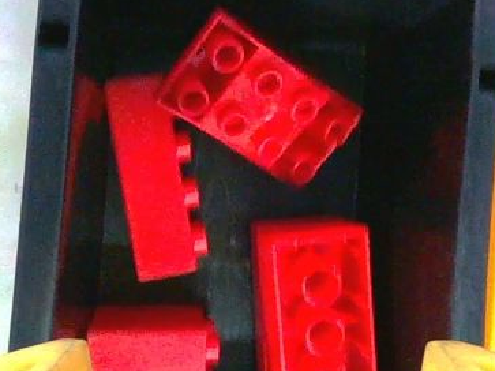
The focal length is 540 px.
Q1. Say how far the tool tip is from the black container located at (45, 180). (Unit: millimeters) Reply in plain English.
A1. From the end effector fingertips to the black container located at (45, 180) it is 63 mm.

